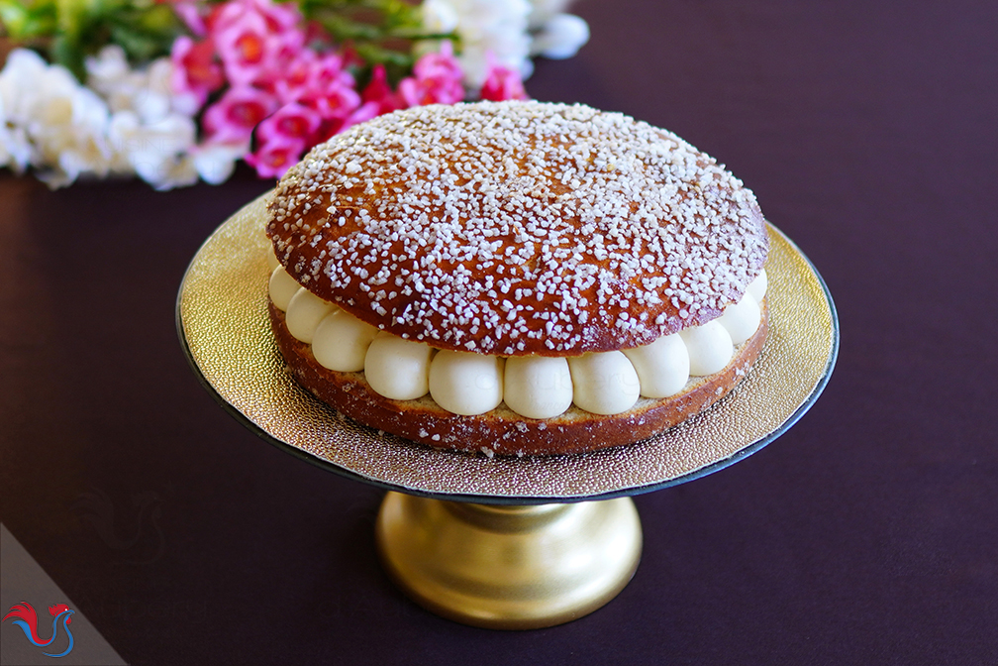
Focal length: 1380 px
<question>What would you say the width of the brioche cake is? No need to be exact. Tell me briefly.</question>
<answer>roughly 21 centimeters</answer>
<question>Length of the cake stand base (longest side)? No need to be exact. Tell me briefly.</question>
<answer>around 12 centimeters</answer>
